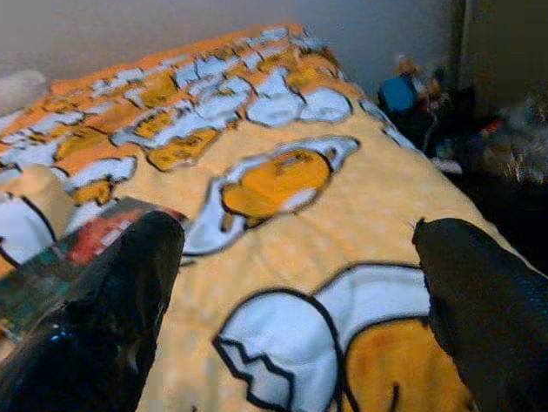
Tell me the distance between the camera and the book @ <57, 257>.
0.399 meters
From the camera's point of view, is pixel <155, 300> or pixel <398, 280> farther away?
pixel <398, 280>
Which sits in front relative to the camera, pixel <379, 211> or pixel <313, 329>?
pixel <313, 329>
